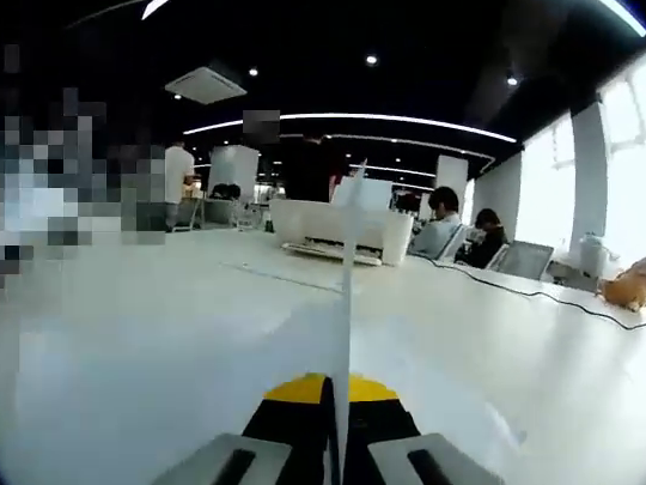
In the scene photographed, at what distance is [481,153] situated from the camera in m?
4.344

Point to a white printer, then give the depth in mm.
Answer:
(335, 228), 732 mm

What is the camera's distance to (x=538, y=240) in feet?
8.185

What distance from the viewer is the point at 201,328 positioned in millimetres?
228

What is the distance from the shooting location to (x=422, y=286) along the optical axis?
49.5 centimetres

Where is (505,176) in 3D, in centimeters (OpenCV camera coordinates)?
(355.4, -137.5, 389.3)

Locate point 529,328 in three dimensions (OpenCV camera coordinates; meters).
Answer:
(0.328, 0.130, 0.283)

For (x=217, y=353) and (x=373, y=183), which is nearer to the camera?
(x=217, y=353)

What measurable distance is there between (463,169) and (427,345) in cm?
569.9

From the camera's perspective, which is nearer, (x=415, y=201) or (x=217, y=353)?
(x=217, y=353)

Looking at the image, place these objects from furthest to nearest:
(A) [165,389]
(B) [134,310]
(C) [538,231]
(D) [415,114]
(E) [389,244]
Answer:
(D) [415,114], (C) [538,231], (E) [389,244], (B) [134,310], (A) [165,389]

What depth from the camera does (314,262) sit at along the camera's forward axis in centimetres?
60.7

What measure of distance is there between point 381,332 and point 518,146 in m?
4.912

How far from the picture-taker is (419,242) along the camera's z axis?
5.831ft

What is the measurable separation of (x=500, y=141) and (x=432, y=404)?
5.233 meters

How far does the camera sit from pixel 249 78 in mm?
2998

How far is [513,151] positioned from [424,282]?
16.101 feet

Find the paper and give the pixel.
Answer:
(345,293)

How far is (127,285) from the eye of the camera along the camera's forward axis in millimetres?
296

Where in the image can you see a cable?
(559, 301)

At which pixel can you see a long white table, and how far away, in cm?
(126, 341), 16.6 cm
